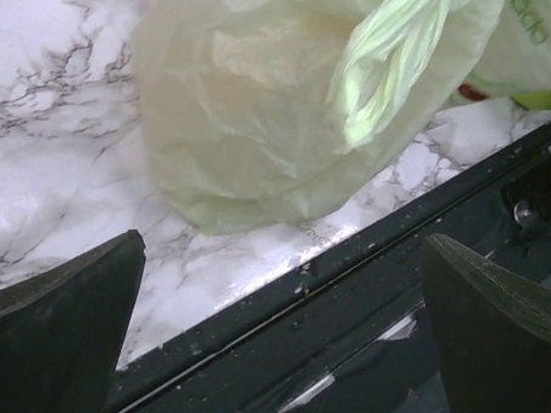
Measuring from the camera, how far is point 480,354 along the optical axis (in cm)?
10.5

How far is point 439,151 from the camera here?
1.578 ft

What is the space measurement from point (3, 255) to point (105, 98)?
12.9cm

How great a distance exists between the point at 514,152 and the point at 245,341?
0.374 m

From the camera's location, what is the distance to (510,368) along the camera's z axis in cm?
9.1

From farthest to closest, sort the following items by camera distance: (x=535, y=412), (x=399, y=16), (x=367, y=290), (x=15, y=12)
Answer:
(x=367, y=290), (x=15, y=12), (x=399, y=16), (x=535, y=412)

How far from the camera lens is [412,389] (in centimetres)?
42.8

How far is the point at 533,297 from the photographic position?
0.091 m

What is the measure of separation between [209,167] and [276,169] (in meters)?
0.048

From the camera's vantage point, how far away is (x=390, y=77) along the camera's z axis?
21.7cm

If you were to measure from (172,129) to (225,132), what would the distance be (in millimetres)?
46

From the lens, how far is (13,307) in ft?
0.299

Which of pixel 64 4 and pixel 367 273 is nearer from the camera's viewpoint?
pixel 64 4

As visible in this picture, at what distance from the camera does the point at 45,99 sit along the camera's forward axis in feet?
1.110

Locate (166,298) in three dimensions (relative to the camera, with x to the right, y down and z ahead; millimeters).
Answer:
(-80, 67, 355)

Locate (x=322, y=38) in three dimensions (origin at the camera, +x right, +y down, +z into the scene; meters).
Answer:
(0.024, -0.087, 0.240)

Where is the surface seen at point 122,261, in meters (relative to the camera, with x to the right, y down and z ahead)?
(-0.043, 0.015, 0.136)

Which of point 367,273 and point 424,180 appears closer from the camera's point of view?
point 367,273

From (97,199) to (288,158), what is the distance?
0.150 metres

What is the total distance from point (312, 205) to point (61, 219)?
0.571 ft

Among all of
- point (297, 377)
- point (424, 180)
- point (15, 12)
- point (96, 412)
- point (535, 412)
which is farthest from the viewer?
point (424, 180)

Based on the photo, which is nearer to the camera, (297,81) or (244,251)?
(297,81)

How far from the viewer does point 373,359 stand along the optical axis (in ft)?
1.365
